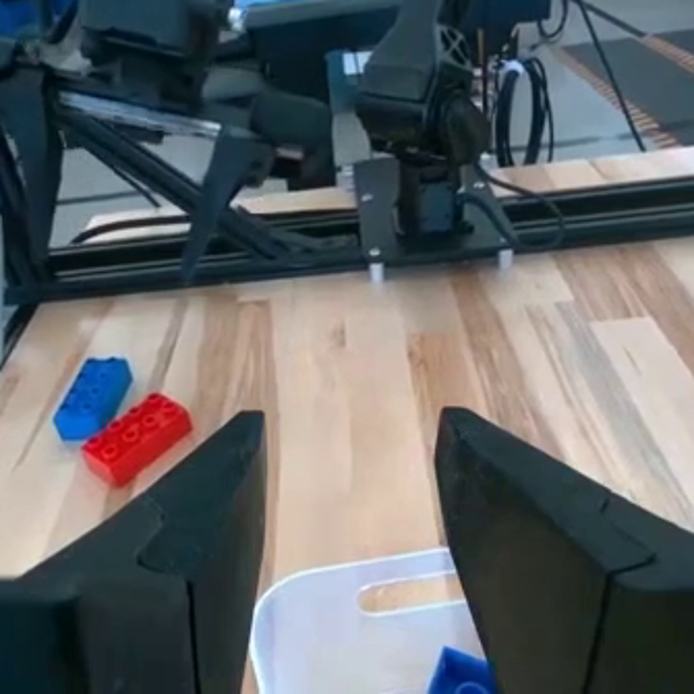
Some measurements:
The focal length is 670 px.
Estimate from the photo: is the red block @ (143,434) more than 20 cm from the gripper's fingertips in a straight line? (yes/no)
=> Yes
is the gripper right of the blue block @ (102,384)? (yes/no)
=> Yes
